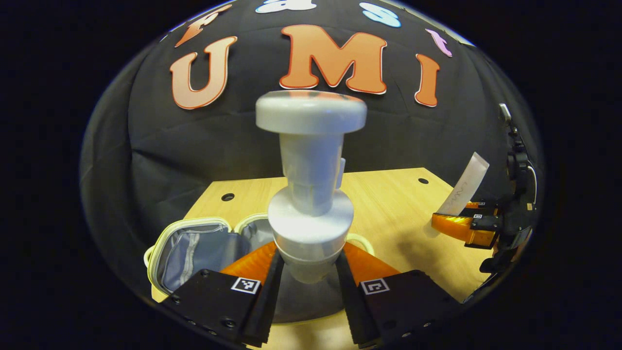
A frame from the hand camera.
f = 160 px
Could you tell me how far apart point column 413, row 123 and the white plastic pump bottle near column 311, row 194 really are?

69.3 centimetres

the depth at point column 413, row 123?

52.4 centimetres

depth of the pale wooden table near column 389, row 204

45.1 centimetres

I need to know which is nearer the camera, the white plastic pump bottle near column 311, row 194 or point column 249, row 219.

The white plastic pump bottle near column 311, row 194

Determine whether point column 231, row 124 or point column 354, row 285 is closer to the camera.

Point column 354, row 285

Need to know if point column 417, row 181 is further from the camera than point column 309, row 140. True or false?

True

